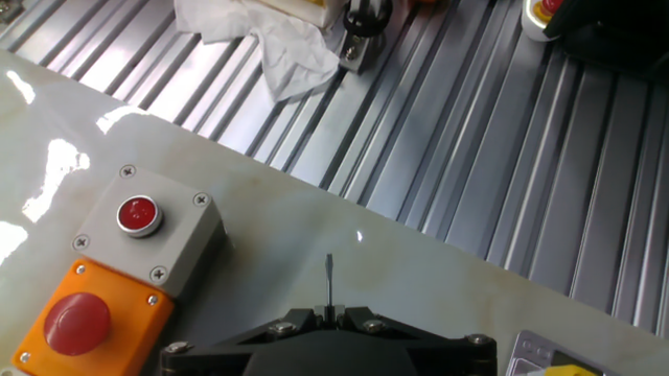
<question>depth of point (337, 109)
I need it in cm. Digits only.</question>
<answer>48.6</answer>
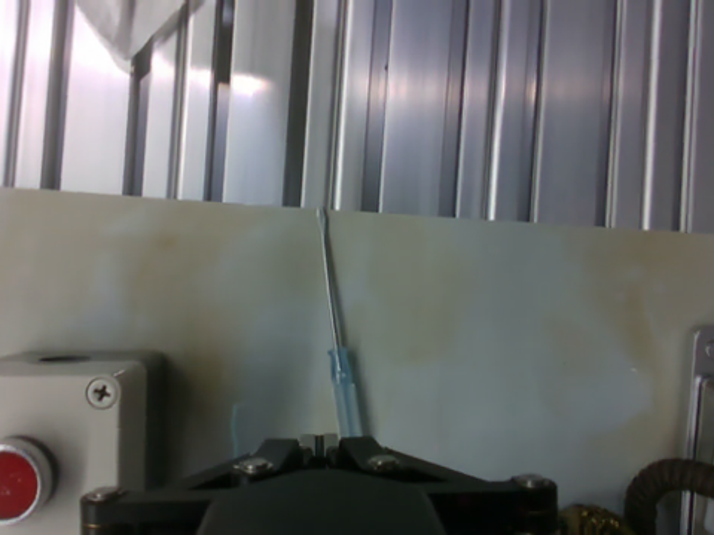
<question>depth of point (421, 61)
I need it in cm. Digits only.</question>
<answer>34.4</answer>
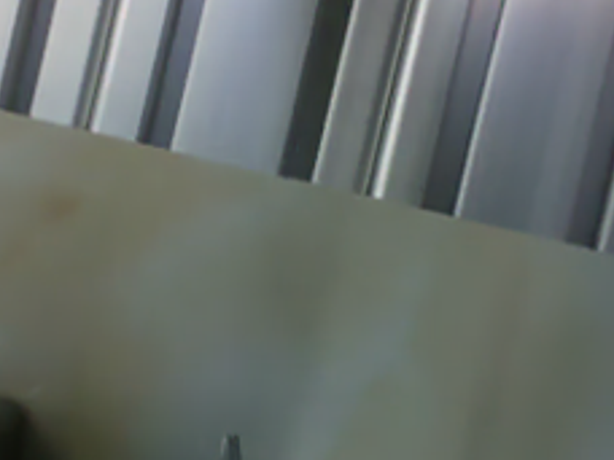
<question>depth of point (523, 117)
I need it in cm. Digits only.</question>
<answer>33.1</answer>
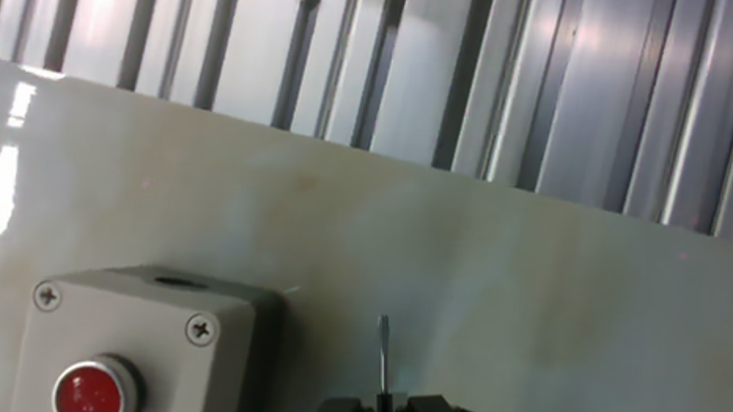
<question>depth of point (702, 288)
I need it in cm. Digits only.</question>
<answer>30.8</answer>
